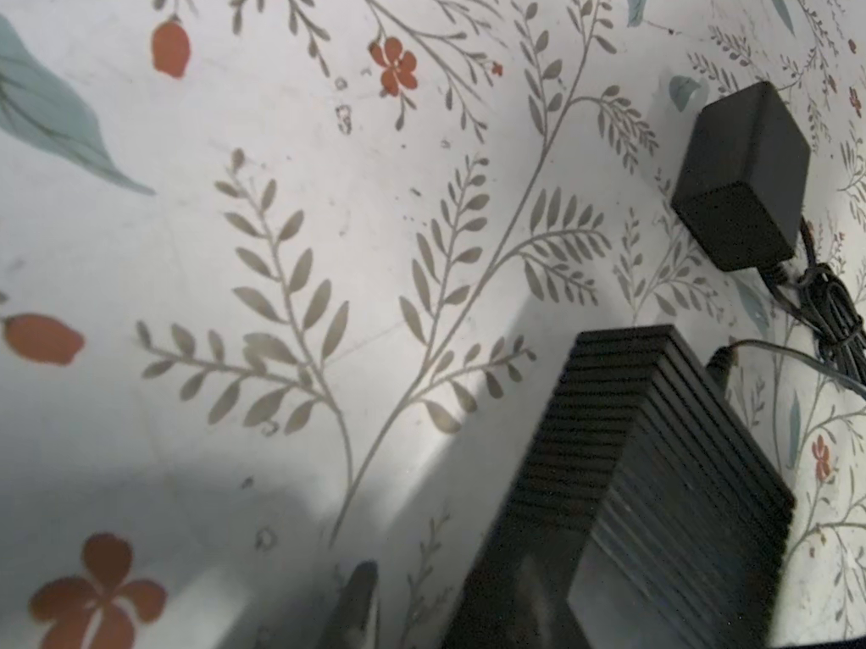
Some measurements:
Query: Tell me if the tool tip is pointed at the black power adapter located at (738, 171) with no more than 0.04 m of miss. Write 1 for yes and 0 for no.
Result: 0
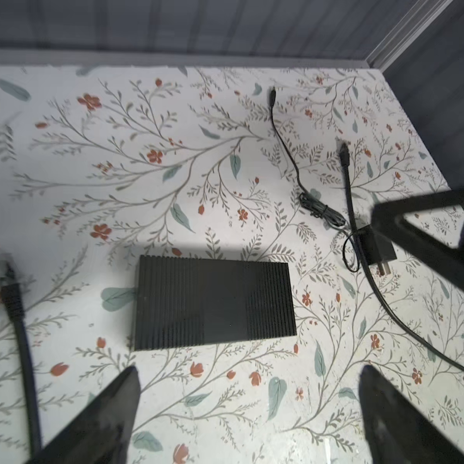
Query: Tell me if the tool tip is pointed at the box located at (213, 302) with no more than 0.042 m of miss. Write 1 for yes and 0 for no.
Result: 0
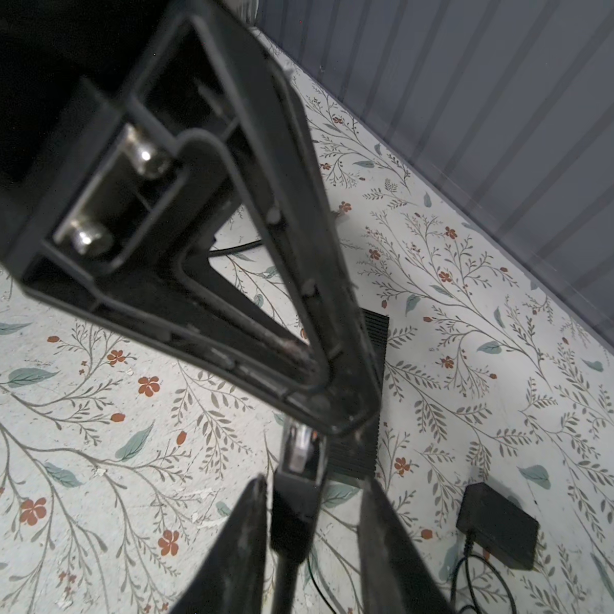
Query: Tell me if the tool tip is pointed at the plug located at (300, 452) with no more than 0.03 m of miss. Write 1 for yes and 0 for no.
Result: 1
